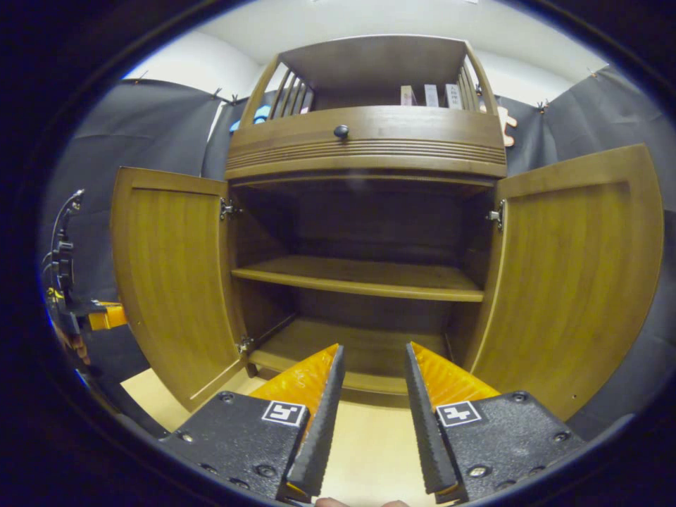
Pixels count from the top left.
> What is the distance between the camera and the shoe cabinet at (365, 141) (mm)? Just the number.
324
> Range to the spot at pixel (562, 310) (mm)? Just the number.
132
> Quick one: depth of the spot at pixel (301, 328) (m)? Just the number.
0.739
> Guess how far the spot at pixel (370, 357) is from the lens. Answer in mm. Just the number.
570
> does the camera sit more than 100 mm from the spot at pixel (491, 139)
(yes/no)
Yes
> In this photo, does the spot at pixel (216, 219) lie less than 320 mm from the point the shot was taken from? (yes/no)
No
